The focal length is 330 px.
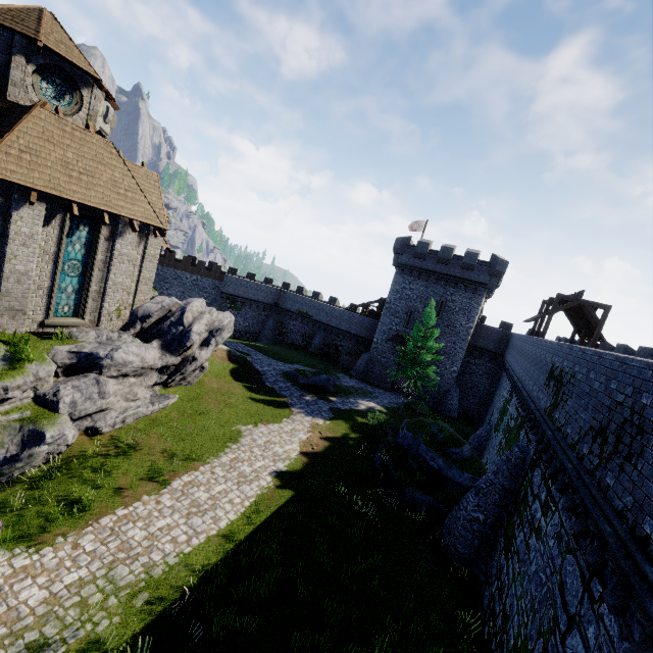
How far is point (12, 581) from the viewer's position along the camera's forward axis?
336 inches

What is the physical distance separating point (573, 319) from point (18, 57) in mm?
36002

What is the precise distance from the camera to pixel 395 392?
123ft

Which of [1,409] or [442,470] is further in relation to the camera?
[442,470]

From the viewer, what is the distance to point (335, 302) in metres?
49.2

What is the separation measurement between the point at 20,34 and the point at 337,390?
95.6ft

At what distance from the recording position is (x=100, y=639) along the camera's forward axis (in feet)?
26.1

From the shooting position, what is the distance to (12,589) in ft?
27.4

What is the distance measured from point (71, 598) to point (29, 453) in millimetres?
5636

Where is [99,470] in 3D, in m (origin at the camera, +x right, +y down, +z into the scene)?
(-8.49, 5.40, 12.21)

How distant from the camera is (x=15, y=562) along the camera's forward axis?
8953 mm

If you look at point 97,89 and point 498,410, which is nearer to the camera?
point 97,89

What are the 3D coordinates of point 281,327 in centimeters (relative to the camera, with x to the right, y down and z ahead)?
(-681, 8, 4894)

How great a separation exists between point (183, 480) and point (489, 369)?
3294cm

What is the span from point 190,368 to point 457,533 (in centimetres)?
1605

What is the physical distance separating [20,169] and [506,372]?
34.7 m

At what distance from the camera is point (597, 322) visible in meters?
21.3

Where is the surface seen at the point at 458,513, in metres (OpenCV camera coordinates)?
(5.94, 8.42, 14.69)

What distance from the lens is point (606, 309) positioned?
21094 millimetres

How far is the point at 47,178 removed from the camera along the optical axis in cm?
1273

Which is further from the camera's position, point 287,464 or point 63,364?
point 287,464

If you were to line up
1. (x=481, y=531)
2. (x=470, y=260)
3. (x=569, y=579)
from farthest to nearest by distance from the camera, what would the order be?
(x=470, y=260)
(x=481, y=531)
(x=569, y=579)

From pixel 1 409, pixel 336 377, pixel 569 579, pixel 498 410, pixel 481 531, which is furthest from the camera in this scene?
pixel 336 377
